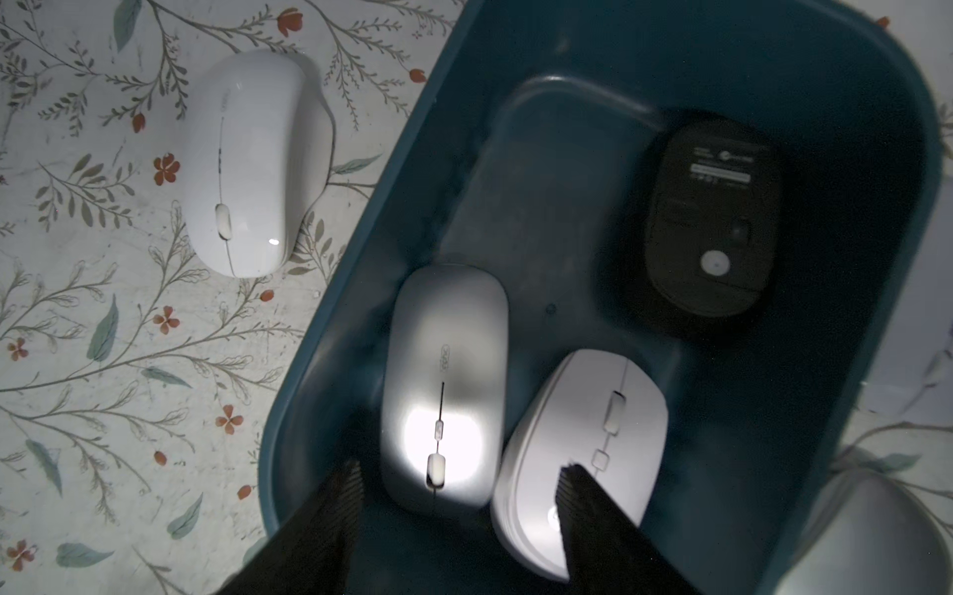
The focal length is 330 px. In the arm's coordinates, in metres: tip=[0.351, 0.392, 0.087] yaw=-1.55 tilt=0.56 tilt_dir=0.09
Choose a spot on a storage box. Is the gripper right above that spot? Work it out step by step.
Storage box: pixel (850, 77)
Where the gripper would land: (471, 429)
Error right in the image: about 0.134 m
Error up in the image: about 0.123 m
Image right, in the arm's axes = (cos(yaw), sin(yaw)) = (cos(-1.55), sin(-1.55)) = (0.021, -1.000)
Image up, in the arm's axes = (-sin(yaw), cos(yaw)) = (1.000, 0.021)
Move = error right * image right + error up * image up = 0.134 * (0.021, -1.000) + 0.123 * (1.000, 0.021) = (0.126, -0.131) m
Target = tip + move = (0.351, 0.392) + (0.126, -0.131) = (0.477, 0.261) m
Distance to move = sqrt(0.126^2 + (-0.131)^2) = 0.182 m
Lined up (within 0.02 m)? 0.182 >= 0.02, so no
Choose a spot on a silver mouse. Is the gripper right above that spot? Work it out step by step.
Silver mouse: pixel (444, 381)
Where the gripper would land: (471, 429)
Error right in the image: about -0.012 m
Error up in the image: about 0.019 m
Image right, in the arm's axes = (cos(yaw), sin(yaw)) = (cos(-1.55), sin(-1.55)) = (0.021, -1.000)
Image up, in the arm's axes = (-sin(yaw), cos(yaw)) = (1.000, 0.021)
Move = error right * image right + error up * image up = -0.012 * (0.021, -1.000) + 0.019 * (1.000, 0.021) = (0.019, 0.012) m
Target = tip + move = (0.351, 0.392) + (0.019, 0.012) = (0.370, 0.404) m
Distance to move = sqrt(0.019^2 + 0.012^2) = 0.022 m
Lined up (within 0.02 m)? 0.022 >= 0.02, so no
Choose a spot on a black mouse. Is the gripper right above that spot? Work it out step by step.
Black mouse: pixel (714, 217)
Where the gripper would land: (471, 429)
Error right in the image: about 0.102 m
Error up in the image: about 0.085 m
Image right, in the arm's axes = (cos(yaw), sin(yaw)) = (cos(-1.55), sin(-1.55)) = (0.021, -1.000)
Image up, in the arm's axes = (-sin(yaw), cos(yaw)) = (1.000, 0.021)
Move = error right * image right + error up * image up = 0.102 * (0.021, -1.000) + 0.085 * (1.000, 0.021) = (0.087, -0.100) m
Target = tip + move = (0.351, 0.392) + (0.087, -0.100) = (0.438, 0.292) m
Distance to move = sqrt(0.087^2 + (-0.100)^2) = 0.133 m
Lined up (within 0.02 m)? 0.133 >= 0.02, so no
